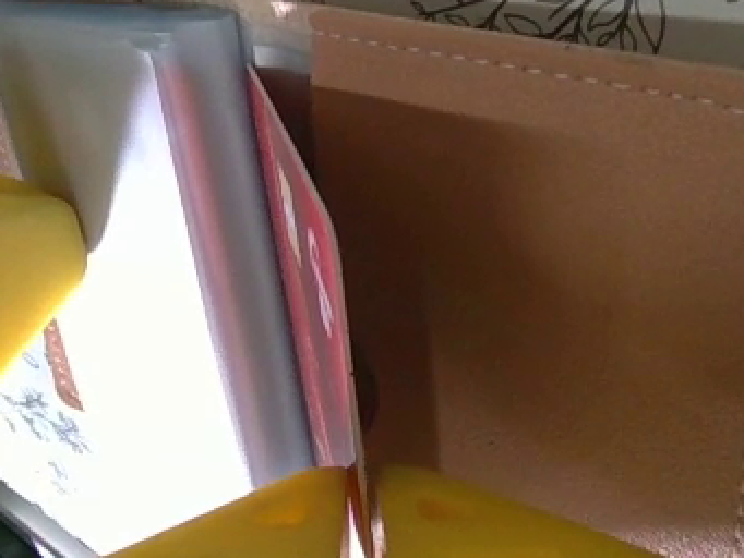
is the card holder at (x=585, y=232) on the gripper's right side Answer: yes
What is the depth value of the card holder at (x=585, y=232)? Roughly is fine. Tell me briefly. Answer: Depth: 9 cm.
Looking at the wrist camera feed, what's the up/down separation between the card holder at (x=585, y=232) and the gripper's pointing line? Roughly is fine. Answer in a sentence. Answer: Shift 3 cm up to line up.
